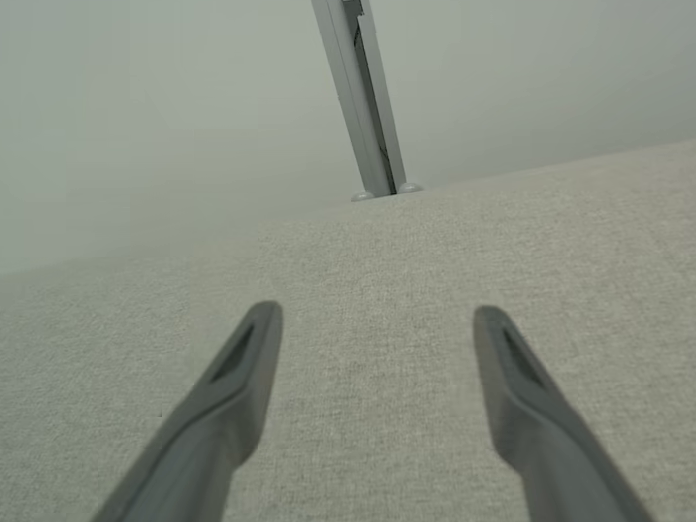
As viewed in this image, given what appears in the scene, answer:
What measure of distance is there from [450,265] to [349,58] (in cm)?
43.0

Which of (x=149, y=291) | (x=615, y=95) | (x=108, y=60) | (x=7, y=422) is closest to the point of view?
(x=7, y=422)

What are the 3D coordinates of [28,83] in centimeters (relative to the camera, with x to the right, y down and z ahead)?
(-43.8, -24.3, 71.1)

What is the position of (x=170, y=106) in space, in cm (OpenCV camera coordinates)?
(-23.9, -20.9, 69.6)

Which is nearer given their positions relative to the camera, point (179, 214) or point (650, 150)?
point (650, 150)

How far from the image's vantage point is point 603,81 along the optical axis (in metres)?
0.591

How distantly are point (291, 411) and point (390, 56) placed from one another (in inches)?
20.52

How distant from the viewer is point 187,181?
0.755 m

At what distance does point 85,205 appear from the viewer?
2.650 feet

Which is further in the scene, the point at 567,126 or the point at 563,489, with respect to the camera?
the point at 567,126

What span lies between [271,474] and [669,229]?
0.812 feet

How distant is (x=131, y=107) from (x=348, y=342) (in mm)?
595

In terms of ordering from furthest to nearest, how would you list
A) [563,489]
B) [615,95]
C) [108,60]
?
[108,60], [615,95], [563,489]

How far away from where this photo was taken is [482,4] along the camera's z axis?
576 mm

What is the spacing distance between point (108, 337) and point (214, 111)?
0.442 metres

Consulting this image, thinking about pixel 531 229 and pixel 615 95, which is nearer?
pixel 531 229

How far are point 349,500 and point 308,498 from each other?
0.055 ft

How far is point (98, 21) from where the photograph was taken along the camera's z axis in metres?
0.652

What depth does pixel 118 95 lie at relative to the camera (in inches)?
27.51

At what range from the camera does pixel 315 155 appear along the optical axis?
703 millimetres

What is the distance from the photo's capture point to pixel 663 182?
1.035 ft

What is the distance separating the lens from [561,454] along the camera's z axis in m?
0.068

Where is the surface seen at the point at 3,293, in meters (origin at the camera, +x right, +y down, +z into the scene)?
(-0.320, 0.031, 0.472)
